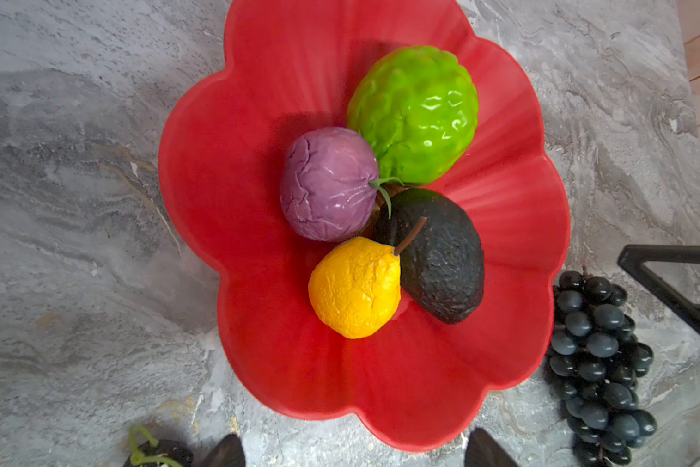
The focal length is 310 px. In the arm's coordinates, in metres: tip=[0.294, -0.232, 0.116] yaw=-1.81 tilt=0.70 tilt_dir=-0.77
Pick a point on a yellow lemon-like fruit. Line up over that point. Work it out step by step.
Yellow lemon-like fruit: at (355, 278)
Going straight down, the gripper lands at: (304, 402)
Offset right in the image ≈ 0.025 m
Offset up in the image ≈ 0.054 m
Image right, in the arm's axes = (cos(yaw), sin(yaw)) = (cos(-1.81), sin(-1.81)) = (-0.237, -0.972)
Image up, in the arm's axes = (-sin(yaw), cos(yaw)) = (0.972, -0.237)
Move = offset right × image right + offset up × image up = 0.025 × (-0.237, -0.972) + 0.054 × (0.972, -0.237) = (0.047, -0.037) m
Goal = tip + move = (0.294, -0.232) + (0.047, -0.037) = (0.341, -0.269) m
Distance to move = √(0.047² + (-0.037)²) = 0.060 m
Lined up before moving (within 0.02 m)? 0.060 ≥ 0.02, so no
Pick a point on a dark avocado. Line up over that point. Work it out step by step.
Dark avocado: at (441, 261)
Going straight down, the gripper lands at: (304, 402)
Offset right in the image ≈ 0.077 m
Offset up in the image ≈ 0.066 m
Image right, in the arm's axes = (cos(yaw), sin(yaw)) = (cos(-1.81), sin(-1.81)) = (-0.237, -0.972)
Image up, in the arm's axes = (-sin(yaw), cos(yaw)) = (0.972, -0.237)
Move = offset right × image right + offset up × image up = 0.077 × (-0.237, -0.972) + 0.066 × (0.972, -0.237) = (0.046, -0.090) m
Goal = tip + move = (0.294, -0.232) + (0.046, -0.090) = (0.340, -0.322) m
Distance to move = √(0.046² + (-0.090)²) = 0.101 m
Lined up before moving (within 0.02 m)? 0.101 ≥ 0.02, so no
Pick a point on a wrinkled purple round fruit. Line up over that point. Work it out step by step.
Wrinkled purple round fruit: at (327, 195)
Going straight down, the gripper lands at: (304, 402)
Offset right in the image ≈ 0.008 m
Offset up in the image ≈ 0.093 m
Image right, in the arm's axes = (cos(yaw), sin(yaw)) = (cos(-1.81), sin(-1.81)) = (-0.237, -0.972)
Image up, in the arm's axes = (-sin(yaw), cos(yaw)) = (0.972, -0.237)
Move = offset right × image right + offset up × image up = 0.008 × (-0.237, -0.972) + 0.093 × (0.972, -0.237) = (0.088, -0.030) m
Goal = tip + move = (0.294, -0.232) + (0.088, -0.030) = (0.382, -0.262) m
Distance to move = √(0.088² + (-0.030)²) = 0.093 m
Lined up before moving (within 0.02 m)? 0.093 ≥ 0.02, so no
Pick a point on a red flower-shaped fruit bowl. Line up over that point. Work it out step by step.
Red flower-shaped fruit bowl: at (414, 378)
Going straight down, the gripper lands at: (304, 402)
Offset right in the image ≈ 0.075 m
Offset up in the image ≈ 0.001 m
Image right, in the arm's axes = (cos(yaw), sin(yaw)) = (cos(-1.81), sin(-1.81)) = (-0.237, -0.972)
Image up, in the arm's axes = (-sin(yaw), cos(yaw)) = (0.972, -0.237)
Move = offset right × image right + offset up × image up = 0.075 × (-0.237, -0.972) + 0.001 × (0.972, -0.237) = (-0.017, -0.073) m
Goal = tip + move = (0.294, -0.232) + (-0.017, -0.073) = (0.277, -0.305) m
Distance to move = √((-0.017)² + (-0.073)²) = 0.075 m
Lined up before moving (within 0.02 m)? 0.075 ≥ 0.02, so no
